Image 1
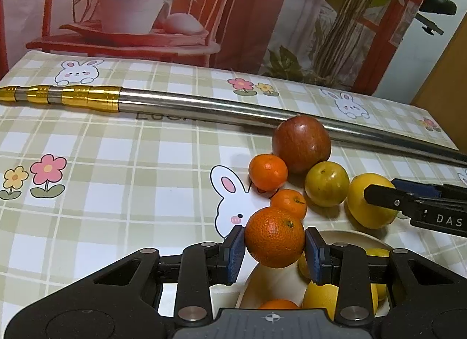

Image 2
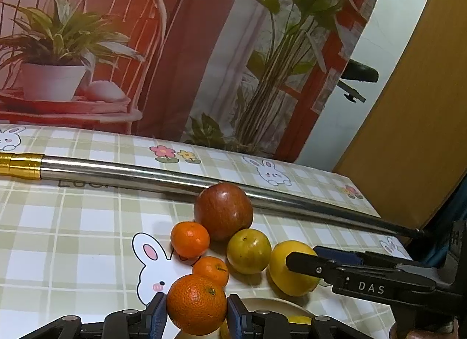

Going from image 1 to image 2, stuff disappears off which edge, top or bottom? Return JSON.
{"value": "bottom"}
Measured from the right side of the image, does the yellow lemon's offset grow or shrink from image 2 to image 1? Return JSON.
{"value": "shrink"}
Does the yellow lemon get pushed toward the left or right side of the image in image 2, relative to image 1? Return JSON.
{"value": "left"}
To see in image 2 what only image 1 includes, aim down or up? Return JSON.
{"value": "down"}
